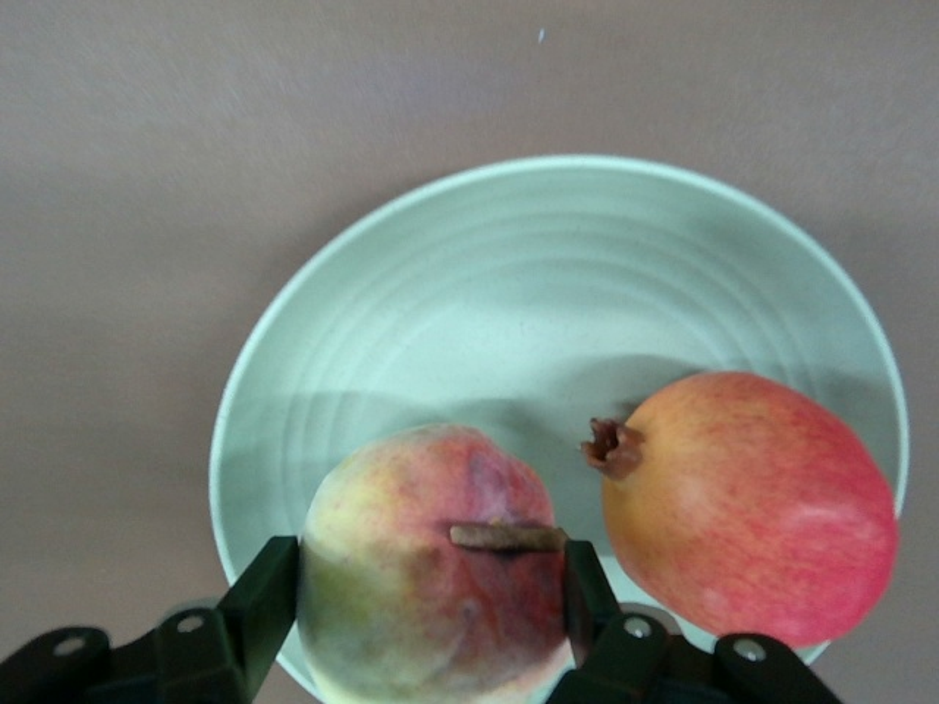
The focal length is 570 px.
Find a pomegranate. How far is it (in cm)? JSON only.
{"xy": [748, 506], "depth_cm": 13.6}
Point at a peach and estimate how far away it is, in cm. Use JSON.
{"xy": [433, 563], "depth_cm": 12.7}
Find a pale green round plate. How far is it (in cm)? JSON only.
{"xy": [484, 294], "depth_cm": 18.6}
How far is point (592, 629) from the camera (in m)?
0.116
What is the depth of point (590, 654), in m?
0.101
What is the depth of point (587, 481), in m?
0.210
